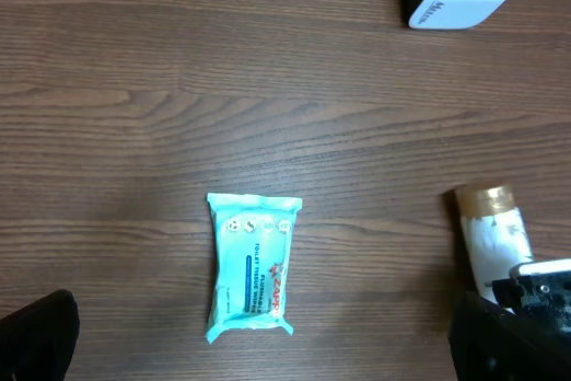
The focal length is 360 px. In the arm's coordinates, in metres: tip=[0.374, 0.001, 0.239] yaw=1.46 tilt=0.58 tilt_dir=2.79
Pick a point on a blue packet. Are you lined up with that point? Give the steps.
Blue packet: pixel (252, 217)
Where the gripper would land: (217, 250)
Offset right in the picture ≈ 0.030 m
Offset up in the picture ≈ 0.029 m
Picture right, in the arm's axes = (cos(yaw), sin(yaw)) = (cos(1.46), sin(1.46)) = (0.111, 0.994)
Picture up, in the arm's axes = (-sin(yaw), cos(yaw)) = (-0.994, 0.111)
Move = offset right × picture right + offset up × picture up = 0.030 × (0.111, 0.994) + 0.029 × (-0.994, 0.111) = (-0.025, 0.033) m
Target = tip + move = (0.374, 0.001) + (-0.025, 0.033) = (0.349, 0.034) m
Distance to move = √((-0.025)² + 0.033²) = 0.041 m
Lined up (within 0.02 m)? 0.041 ≥ 0.02, so no
